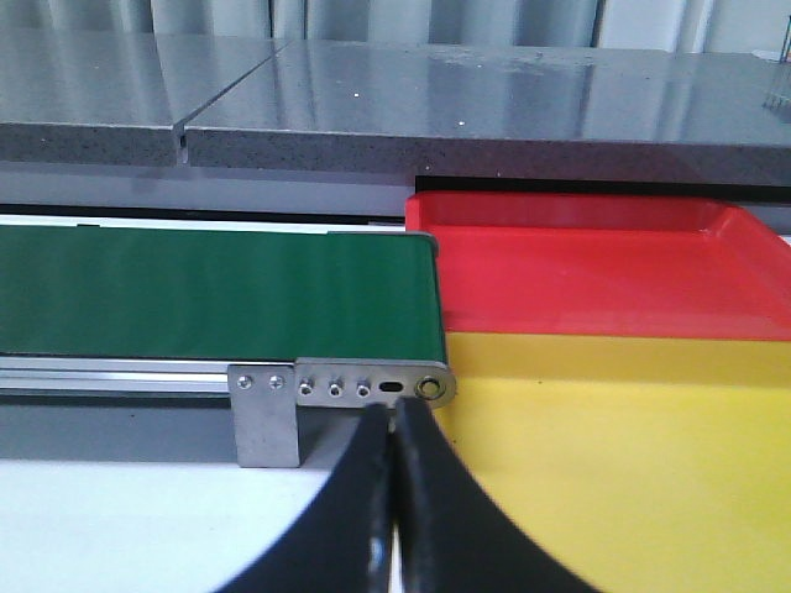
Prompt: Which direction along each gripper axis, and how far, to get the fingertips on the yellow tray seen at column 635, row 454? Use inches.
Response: Right 5.2 in, down 5.5 in, forward 7.5 in.

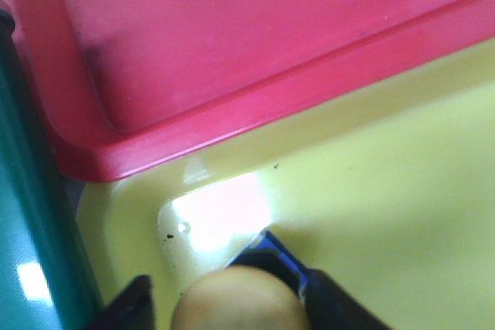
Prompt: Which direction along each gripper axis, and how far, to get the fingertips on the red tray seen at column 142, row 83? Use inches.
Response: Left 1.7 in, up 2.0 in, forward 4.1 in.

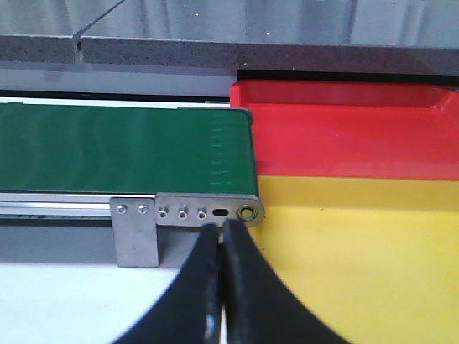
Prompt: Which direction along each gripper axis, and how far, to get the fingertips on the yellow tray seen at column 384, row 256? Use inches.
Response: Right 5.2 in, down 5.5 in, forward 7.6 in.

